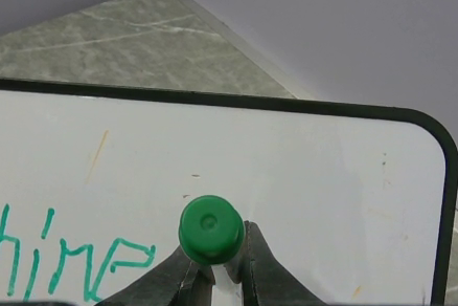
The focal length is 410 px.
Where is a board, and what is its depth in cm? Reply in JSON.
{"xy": [42, 187], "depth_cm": 19.5}
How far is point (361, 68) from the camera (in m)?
0.430
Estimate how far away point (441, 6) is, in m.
0.326
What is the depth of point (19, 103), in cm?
19.6
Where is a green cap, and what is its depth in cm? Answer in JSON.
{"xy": [211, 234], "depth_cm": 9.6}
